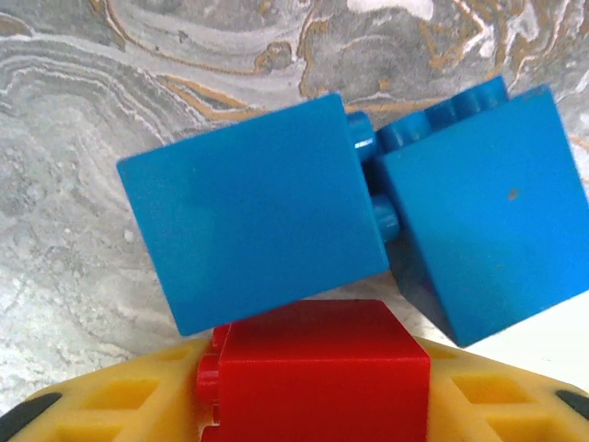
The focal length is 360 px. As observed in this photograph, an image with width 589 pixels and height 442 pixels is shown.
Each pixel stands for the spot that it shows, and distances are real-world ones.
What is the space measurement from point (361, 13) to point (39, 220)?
9.4 cm

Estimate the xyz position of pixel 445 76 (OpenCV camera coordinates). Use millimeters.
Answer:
(37, -37, 91)

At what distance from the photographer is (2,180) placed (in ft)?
0.283

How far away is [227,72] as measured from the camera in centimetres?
8.7

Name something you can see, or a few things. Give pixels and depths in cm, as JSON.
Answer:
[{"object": "red lego", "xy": [317, 368], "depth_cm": 6.4}]

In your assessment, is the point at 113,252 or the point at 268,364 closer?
the point at 268,364

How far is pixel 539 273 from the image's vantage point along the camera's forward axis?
0.064 metres

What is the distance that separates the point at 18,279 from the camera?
0.292 feet

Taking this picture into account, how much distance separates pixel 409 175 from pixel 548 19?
0.069m

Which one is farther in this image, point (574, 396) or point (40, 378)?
point (40, 378)

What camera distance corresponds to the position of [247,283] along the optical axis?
0.061m

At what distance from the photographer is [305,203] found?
0.196 ft

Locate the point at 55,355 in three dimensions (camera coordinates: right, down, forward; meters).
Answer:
(-0.063, 0.035, 0.092)

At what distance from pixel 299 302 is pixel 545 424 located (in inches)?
2.16

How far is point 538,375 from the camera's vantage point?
0.221 ft

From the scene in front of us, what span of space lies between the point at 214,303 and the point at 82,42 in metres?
0.071

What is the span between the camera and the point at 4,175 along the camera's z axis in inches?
3.39
